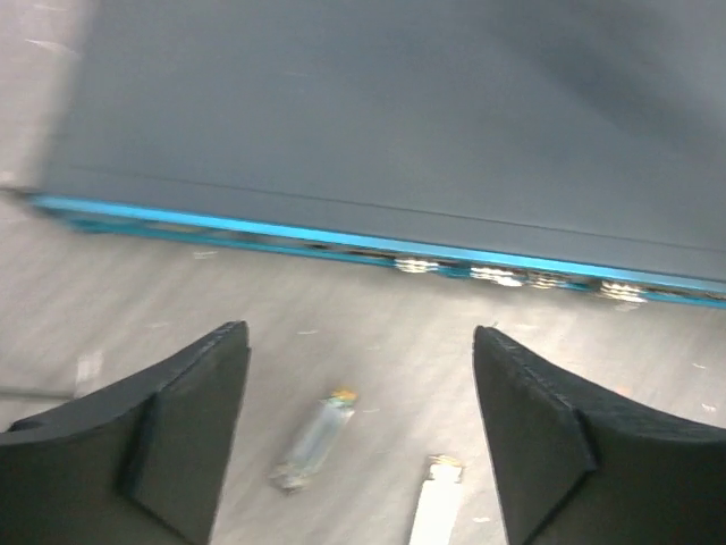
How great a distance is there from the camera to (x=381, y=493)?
0.803 ft

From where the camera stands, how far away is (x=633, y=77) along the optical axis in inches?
10.36

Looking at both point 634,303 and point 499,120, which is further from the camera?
point 634,303

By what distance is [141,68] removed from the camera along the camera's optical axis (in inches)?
9.57

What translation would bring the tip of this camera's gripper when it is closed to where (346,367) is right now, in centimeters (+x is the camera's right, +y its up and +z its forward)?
(-0.8, -3.1, 10.9)

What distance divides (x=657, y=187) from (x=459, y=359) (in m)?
0.134

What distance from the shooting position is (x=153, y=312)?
0.842 ft

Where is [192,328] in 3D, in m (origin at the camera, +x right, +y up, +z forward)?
(-0.089, -0.029, 0.256)

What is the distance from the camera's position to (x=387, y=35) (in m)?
0.258

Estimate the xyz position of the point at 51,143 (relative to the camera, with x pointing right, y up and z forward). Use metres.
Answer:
(-0.147, 0.061, 0.230)

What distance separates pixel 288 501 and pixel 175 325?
106mm

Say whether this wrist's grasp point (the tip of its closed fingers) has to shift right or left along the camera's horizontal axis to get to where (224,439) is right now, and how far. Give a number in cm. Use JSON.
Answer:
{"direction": "left", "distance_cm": 3.4}

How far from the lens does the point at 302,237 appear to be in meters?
0.229

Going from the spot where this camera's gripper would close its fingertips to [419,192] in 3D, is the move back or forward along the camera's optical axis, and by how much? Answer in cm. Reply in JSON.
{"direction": "forward", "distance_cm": 8.9}

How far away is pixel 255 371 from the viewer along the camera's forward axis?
0.833 feet

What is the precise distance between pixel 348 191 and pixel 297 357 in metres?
0.090

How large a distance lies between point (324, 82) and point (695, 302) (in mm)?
240

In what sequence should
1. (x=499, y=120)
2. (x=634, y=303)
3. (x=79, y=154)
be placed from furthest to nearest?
(x=634, y=303)
(x=499, y=120)
(x=79, y=154)

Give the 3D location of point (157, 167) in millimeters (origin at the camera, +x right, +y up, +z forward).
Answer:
(-97, 49, 232)

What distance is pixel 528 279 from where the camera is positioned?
26.1 centimetres

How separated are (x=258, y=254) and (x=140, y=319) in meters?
0.069

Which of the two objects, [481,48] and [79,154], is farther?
[481,48]

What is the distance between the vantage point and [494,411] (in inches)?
4.89

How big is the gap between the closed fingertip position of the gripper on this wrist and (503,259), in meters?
0.111

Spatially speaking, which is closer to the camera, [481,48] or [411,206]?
[411,206]

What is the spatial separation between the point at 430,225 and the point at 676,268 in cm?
12.4

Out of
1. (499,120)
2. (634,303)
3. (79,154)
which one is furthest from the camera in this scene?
(634,303)
